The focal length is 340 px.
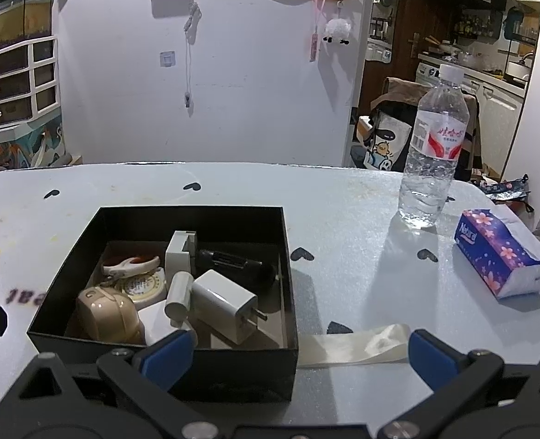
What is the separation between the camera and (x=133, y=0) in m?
0.969

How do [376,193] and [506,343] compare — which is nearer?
[506,343]

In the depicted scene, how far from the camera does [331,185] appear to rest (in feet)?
1.815

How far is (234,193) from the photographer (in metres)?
0.514

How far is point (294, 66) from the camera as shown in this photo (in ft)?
3.677

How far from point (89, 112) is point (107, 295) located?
3.970 ft

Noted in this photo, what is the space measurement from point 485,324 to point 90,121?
1.409 meters

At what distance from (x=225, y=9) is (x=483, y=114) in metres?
1.778

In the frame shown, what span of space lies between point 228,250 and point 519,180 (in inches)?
69.29

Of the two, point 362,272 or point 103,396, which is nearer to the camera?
point 103,396

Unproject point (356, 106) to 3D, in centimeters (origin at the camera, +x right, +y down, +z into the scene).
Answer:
(31.6, -43.2, 122.0)

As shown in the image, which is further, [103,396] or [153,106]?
[153,106]

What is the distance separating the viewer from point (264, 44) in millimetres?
1079

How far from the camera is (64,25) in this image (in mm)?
984

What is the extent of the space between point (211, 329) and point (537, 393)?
274mm

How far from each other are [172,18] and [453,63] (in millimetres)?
2276

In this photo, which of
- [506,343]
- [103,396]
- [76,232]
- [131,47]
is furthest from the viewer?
[131,47]

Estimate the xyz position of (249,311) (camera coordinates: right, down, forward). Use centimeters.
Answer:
(-1.7, 7.4, 27.1)

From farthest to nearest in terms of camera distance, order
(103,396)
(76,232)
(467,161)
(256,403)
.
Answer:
(467,161), (76,232), (256,403), (103,396)

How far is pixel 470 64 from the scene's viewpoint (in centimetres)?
228.5

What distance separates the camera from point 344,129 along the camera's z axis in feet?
4.100

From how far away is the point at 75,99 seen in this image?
45.39 inches

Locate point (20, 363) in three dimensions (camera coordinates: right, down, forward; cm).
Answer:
(-23.9, 12.6, 23.8)
